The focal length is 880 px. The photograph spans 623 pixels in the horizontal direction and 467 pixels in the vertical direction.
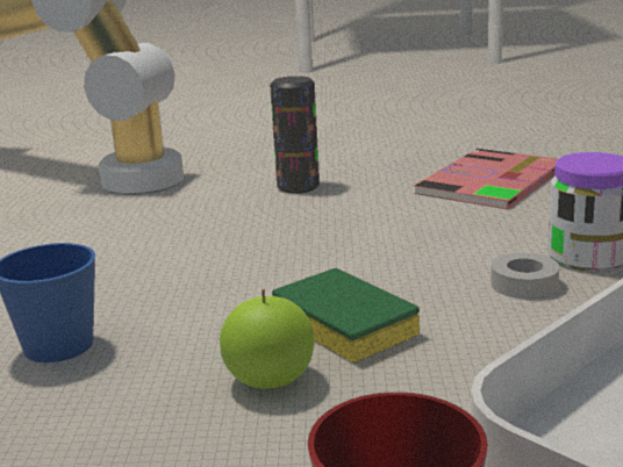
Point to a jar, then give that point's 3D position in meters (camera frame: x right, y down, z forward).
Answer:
(593, 210), at (0.252, -0.020, 0.784)

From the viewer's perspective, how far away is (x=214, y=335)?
2.399ft

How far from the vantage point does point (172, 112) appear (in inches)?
59.11

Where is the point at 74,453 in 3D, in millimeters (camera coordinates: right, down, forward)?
(-157, 146, 584)

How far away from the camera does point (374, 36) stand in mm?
2153

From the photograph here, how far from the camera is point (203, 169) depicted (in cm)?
117.8

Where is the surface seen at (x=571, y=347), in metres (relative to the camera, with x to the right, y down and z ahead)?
(0.185, 0.081, 0.625)

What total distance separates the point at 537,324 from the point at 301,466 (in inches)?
10.25

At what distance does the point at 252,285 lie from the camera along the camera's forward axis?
82.0cm

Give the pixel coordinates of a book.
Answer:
[488, 178]

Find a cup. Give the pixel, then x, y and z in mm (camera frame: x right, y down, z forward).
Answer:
(52, 303), at (-198, 54, 676)

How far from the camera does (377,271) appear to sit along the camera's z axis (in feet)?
2.741

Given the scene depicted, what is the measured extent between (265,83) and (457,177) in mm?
723

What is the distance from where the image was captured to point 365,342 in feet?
2.214

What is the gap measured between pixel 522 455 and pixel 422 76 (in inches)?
49.78

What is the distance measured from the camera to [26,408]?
25.19 inches

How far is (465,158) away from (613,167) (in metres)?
0.348
